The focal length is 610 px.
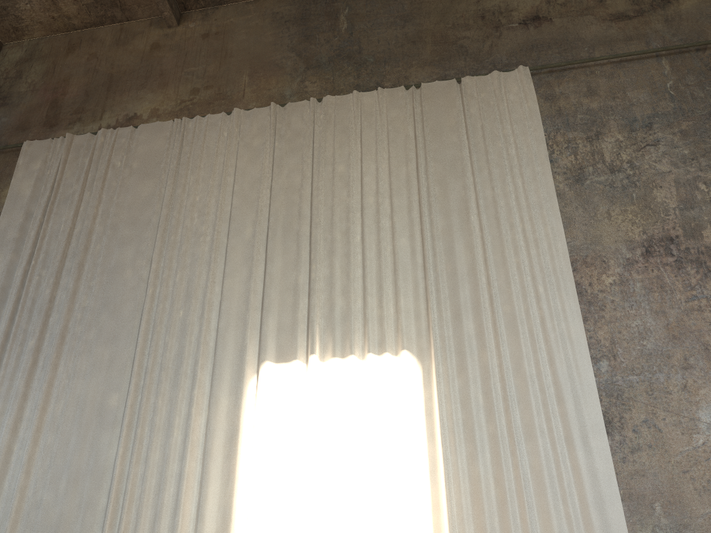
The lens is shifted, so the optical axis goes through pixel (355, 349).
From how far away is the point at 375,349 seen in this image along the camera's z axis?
6.81 m

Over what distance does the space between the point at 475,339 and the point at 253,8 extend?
744cm

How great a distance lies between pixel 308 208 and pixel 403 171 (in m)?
1.32

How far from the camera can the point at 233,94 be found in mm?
9446

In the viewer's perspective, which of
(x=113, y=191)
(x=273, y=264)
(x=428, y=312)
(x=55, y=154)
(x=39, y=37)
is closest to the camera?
(x=428, y=312)

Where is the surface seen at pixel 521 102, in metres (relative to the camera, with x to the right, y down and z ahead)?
(2.21, -3.29, 8.13)

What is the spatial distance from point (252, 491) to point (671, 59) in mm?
7831

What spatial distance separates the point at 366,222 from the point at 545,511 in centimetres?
398

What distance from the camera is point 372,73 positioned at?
9.14 metres

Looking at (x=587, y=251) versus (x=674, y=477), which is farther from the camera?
(x=587, y=251)

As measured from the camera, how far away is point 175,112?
9.49 meters

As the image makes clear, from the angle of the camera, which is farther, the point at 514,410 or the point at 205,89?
the point at 205,89

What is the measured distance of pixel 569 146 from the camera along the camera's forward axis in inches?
310

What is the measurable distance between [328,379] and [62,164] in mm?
5576

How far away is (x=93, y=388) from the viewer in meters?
7.18

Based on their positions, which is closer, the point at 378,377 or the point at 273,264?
the point at 378,377

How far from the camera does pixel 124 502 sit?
642 centimetres

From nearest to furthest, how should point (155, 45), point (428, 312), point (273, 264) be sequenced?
point (428, 312) → point (273, 264) → point (155, 45)

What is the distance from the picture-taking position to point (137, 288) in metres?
7.79

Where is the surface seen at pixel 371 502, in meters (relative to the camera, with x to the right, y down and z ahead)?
(0.16, 1.51, 6.01)

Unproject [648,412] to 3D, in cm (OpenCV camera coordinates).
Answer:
(294, 64, 614)

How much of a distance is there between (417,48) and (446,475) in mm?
6638

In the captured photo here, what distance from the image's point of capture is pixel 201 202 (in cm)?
829
